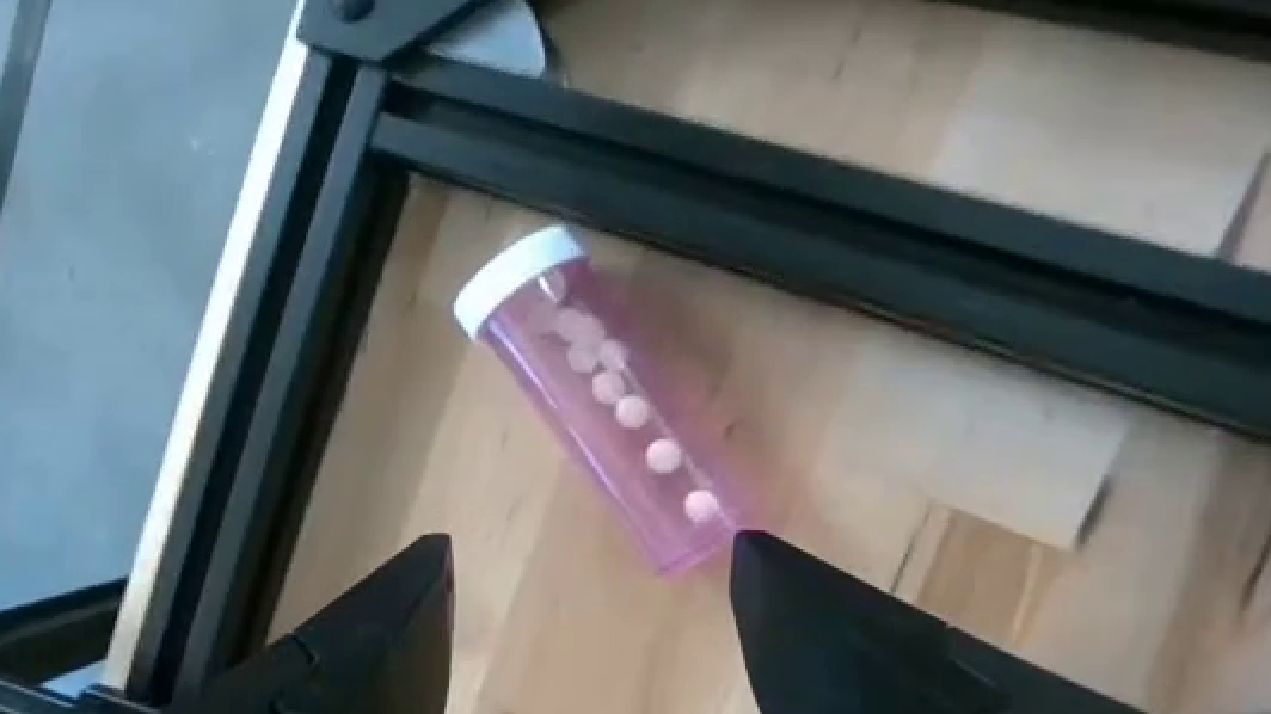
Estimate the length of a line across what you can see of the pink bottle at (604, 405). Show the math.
Real size: about 2.5 cm
Endpoints: (559, 442), (658, 363)
Apparent size = sqrt((658 - 559)^2 + (442 - 363)^2) = 127 px
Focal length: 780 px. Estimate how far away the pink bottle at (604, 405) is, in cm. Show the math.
Distance = focal length * real size / apparent size = 780 * 2.5 / 127 = 15.4 cm
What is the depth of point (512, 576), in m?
0.165
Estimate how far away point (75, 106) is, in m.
1.312
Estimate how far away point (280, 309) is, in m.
0.159
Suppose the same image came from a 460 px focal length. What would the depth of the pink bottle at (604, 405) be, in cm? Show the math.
Distance = focal length * real size / apparent size = 460 * 2.5 / 127 = 9.1 cm
